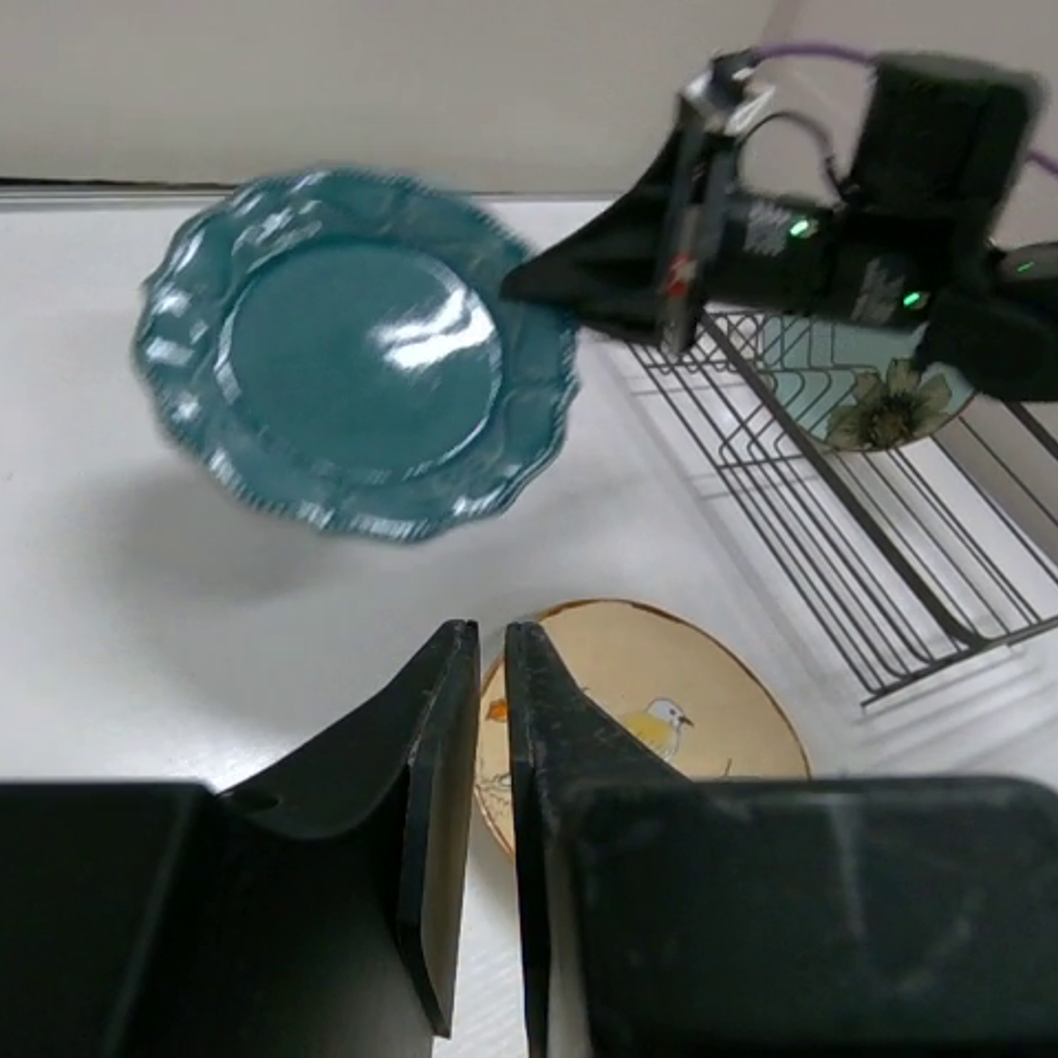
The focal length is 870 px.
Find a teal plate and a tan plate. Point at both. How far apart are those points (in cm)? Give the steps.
Teal plate: pixel (331, 353), depth ≈ 39.8 cm
Tan plate: pixel (655, 671), depth ≈ 50.5 cm
Offset in the image plane ≈ 23.2 cm
Depth offset = 50.5 - 39.8 = 10.7 cm
Straight-line distance = √(offset in the image plane² + depth offset²) = √(23.2² + 10.7²) = 25.5 cm
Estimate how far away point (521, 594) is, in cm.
52.3
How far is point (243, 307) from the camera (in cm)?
39.3
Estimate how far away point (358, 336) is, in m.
0.405
